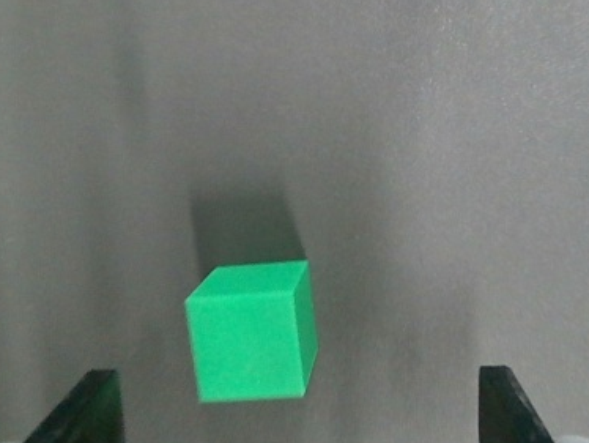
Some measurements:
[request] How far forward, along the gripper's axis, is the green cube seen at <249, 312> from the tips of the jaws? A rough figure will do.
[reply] around 3cm
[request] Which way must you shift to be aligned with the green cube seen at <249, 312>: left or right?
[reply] left
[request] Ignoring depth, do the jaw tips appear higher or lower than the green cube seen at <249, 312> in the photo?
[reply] lower
